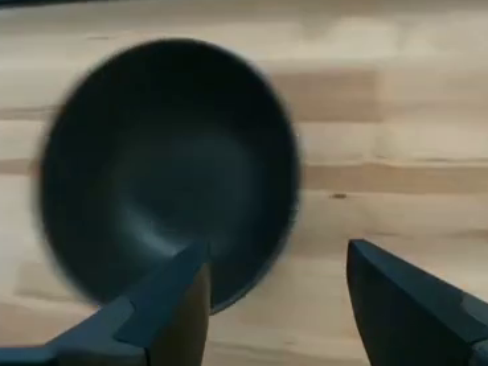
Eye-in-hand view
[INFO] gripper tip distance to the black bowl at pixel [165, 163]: 19.4cm
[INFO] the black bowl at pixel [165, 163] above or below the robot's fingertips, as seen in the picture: above
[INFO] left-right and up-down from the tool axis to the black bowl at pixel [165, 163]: left 6.3cm, down 3.3cm
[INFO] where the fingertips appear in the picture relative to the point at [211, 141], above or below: below
